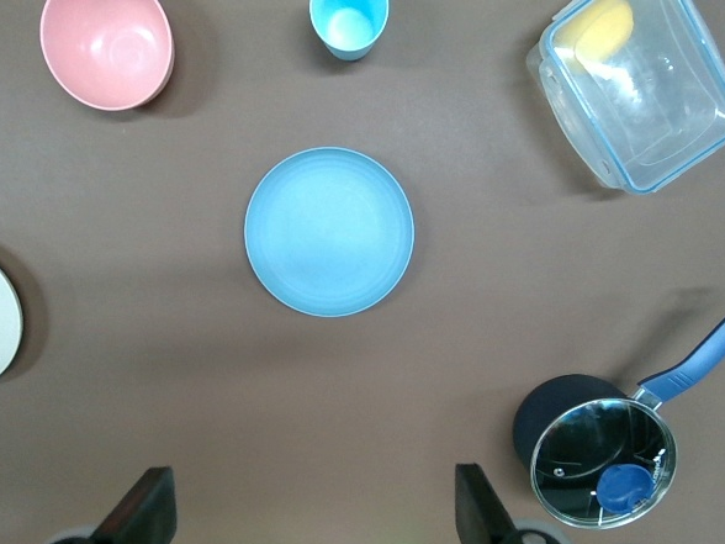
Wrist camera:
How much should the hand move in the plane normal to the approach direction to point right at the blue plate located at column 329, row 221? Left 0.8 centimeters; up 10.4 centimeters
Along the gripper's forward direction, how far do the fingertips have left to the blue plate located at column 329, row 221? Approximately 43.2 centimeters
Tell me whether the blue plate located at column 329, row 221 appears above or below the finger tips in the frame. Above
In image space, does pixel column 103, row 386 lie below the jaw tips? No
